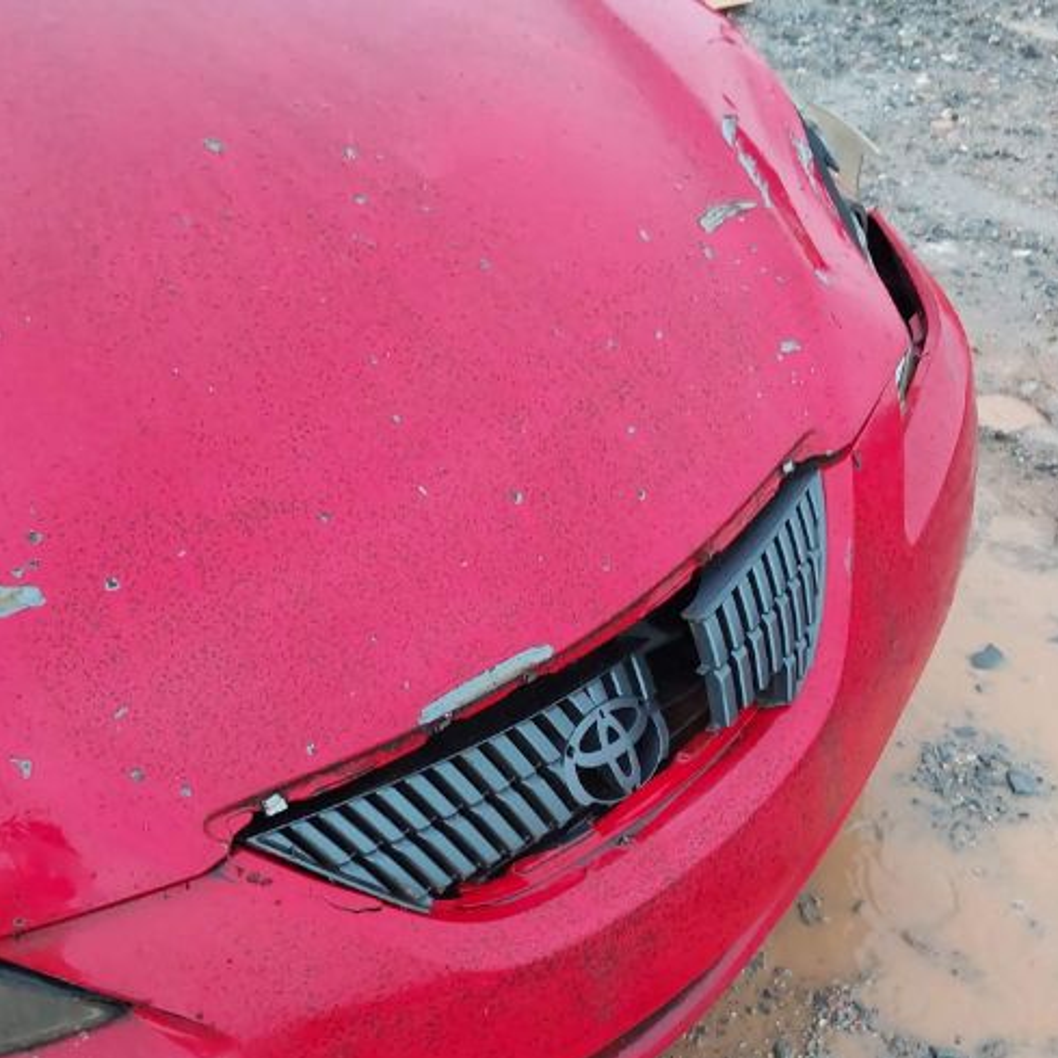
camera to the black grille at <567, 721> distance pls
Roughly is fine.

204 cm

